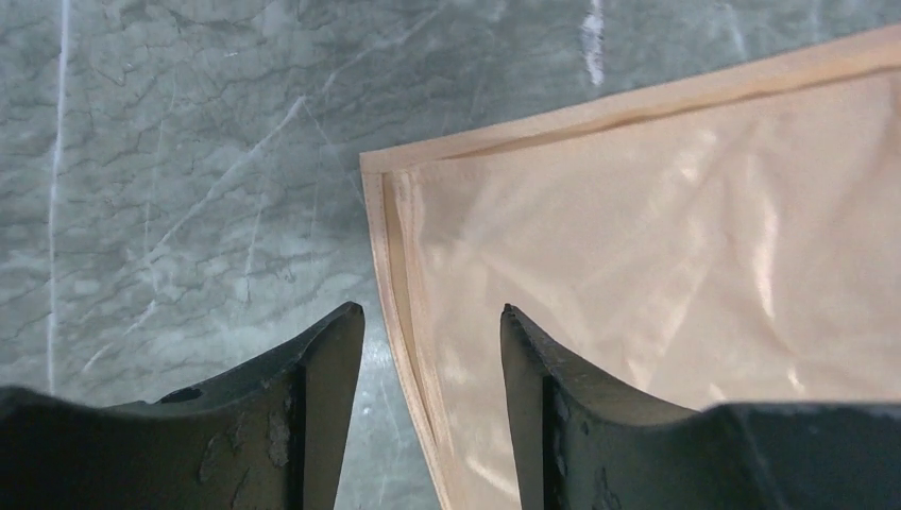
| the peach-orange shiny cloth napkin at pixel (x=670, y=213) left/right from fingers | Right by 0.107 metres |
| axial distance tip to the peach-orange shiny cloth napkin at pixel (x=670, y=213) | 0.068 metres |
